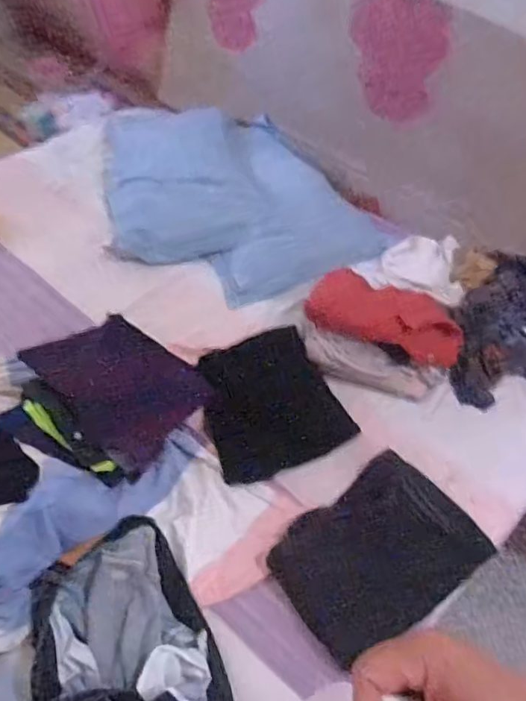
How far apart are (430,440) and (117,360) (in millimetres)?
647

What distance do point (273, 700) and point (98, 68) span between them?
2457mm

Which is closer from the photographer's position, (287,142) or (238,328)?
(238,328)

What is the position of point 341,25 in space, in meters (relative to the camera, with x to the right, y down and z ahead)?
(0.216, -0.883, 1.530)

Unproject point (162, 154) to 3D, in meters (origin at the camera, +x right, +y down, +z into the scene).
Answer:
(-0.296, -0.569, 1.605)

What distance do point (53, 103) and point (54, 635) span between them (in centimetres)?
211.3

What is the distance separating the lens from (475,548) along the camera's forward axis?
0.876 metres

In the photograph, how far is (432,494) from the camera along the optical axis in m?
0.927

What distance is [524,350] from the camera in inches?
45.41

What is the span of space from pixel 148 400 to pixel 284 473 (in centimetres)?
30.3

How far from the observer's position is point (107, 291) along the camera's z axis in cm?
132.9

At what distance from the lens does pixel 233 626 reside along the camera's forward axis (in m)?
0.784

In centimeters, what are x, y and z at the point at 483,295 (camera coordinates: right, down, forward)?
(52.2, -12.6, 124.2)

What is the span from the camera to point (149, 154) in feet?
5.277

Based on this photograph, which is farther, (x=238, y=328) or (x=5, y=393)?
(x=238, y=328)

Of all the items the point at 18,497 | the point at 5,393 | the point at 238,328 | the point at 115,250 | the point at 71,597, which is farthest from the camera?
the point at 115,250

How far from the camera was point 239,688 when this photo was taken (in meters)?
0.724

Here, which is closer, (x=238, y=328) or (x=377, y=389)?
(x=377, y=389)

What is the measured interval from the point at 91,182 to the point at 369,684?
169.1cm

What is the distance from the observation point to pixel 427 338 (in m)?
1.114

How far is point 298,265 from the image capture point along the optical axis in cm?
135.6

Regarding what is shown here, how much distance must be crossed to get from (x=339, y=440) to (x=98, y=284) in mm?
733

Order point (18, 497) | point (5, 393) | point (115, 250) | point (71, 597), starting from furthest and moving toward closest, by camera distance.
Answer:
point (115, 250)
point (5, 393)
point (18, 497)
point (71, 597)
